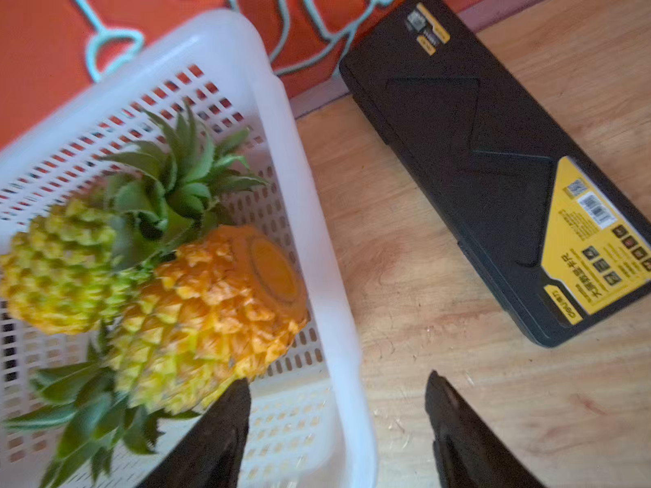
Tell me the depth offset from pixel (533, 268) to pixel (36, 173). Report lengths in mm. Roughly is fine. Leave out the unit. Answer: 59
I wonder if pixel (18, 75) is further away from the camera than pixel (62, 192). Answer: Nope.
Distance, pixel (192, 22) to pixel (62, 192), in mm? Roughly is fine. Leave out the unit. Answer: 177
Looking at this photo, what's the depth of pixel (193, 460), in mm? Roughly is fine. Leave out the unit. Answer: 66
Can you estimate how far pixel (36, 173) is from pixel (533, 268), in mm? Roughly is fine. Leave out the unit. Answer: 364
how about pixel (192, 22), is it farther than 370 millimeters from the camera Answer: Nope.
